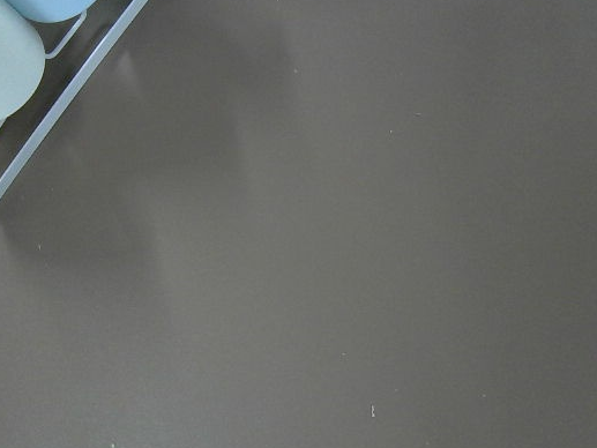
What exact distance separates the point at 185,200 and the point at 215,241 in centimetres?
3.6

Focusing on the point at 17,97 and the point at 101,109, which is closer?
the point at 17,97

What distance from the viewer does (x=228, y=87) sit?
0.376 meters

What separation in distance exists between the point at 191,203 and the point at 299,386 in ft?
0.489

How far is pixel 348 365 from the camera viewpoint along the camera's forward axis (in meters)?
0.375

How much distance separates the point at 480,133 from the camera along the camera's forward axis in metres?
0.369

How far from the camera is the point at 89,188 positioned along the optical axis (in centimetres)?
38.1

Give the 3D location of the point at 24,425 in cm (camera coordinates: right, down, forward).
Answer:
(-19.9, 14.6, 38.6)

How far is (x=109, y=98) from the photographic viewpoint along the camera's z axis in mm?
380

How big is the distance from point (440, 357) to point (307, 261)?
112 mm

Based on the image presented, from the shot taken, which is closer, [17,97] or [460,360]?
[17,97]

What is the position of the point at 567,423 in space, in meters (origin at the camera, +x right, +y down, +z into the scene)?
(0.182, 0.135, 0.369)

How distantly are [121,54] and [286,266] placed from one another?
0.627ft

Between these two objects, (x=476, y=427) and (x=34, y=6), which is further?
(x=476, y=427)

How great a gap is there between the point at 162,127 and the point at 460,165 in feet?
0.686

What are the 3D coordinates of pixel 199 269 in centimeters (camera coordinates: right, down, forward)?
(-7.0, 3.2, 37.9)

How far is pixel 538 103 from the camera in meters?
0.367

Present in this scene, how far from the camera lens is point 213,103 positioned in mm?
376

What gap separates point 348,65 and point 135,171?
167mm

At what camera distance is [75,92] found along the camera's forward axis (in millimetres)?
377

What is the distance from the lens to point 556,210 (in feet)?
1.206
